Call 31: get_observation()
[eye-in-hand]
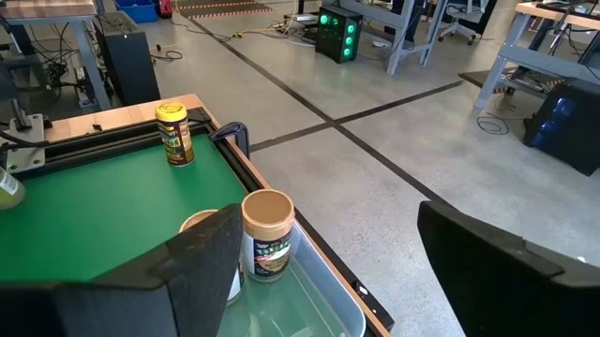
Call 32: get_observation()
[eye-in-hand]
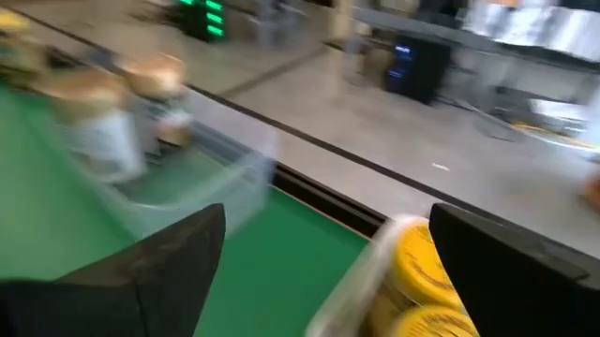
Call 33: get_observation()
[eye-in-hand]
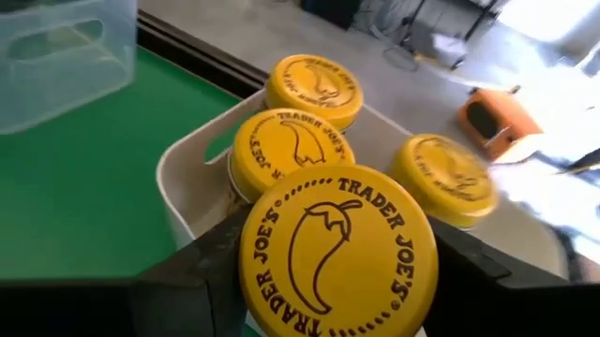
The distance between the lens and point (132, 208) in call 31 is 0.47 m.
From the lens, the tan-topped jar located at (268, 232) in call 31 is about 0.33 m away.
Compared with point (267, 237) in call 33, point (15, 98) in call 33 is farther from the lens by 0.12 m.
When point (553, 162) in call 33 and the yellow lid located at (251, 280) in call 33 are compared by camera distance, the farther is point (553, 162) in call 33.
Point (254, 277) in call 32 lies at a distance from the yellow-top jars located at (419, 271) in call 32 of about 0.15 m.
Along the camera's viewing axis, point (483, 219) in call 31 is 1.62 m out.
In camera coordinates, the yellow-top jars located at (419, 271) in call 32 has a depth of 0.15 m.
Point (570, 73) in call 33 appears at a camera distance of 3.48 m.
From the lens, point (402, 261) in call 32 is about 0.16 m away.
